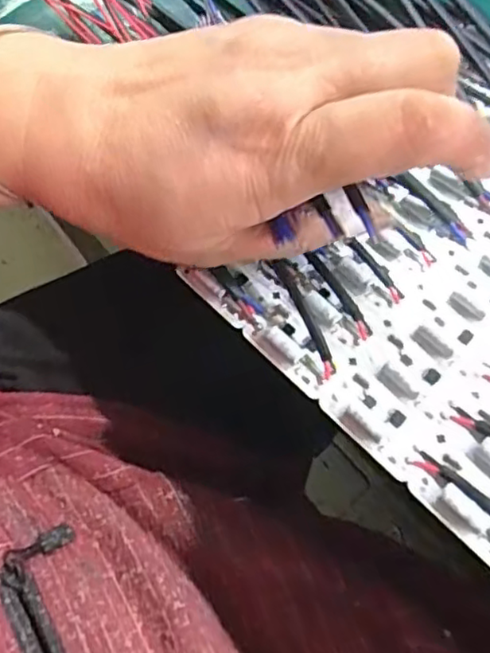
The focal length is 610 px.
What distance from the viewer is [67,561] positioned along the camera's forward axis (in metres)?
0.243

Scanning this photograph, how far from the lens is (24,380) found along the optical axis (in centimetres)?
32.3

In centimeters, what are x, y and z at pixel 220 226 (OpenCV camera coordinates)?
(-0.8, -3.1, 18.5)

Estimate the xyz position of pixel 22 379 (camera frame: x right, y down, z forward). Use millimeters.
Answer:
(-118, 26, 323)

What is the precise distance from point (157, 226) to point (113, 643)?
0.149m

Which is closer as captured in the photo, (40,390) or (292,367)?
(292,367)

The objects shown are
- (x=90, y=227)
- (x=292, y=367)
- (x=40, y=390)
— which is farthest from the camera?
(x=40, y=390)

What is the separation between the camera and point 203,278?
0.769 ft

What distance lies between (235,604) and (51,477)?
103 mm

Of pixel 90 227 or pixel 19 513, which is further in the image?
pixel 19 513

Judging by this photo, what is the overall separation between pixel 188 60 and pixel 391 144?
0.232ft

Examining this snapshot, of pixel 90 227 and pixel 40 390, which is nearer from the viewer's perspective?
pixel 90 227

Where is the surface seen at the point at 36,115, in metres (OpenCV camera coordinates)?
(-0.070, -0.070, 0.189)

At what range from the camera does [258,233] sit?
0.199 m

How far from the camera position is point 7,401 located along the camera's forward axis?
0.318 m

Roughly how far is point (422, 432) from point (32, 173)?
155 millimetres

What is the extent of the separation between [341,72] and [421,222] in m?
0.095

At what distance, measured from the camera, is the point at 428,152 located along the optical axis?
6.49 inches

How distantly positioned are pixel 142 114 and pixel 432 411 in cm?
13.7

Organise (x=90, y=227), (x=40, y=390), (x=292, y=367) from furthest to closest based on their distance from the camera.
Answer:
(x=40, y=390), (x=292, y=367), (x=90, y=227)

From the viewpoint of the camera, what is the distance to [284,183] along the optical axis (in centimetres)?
17.1

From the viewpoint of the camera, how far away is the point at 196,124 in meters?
0.174

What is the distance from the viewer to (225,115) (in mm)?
170
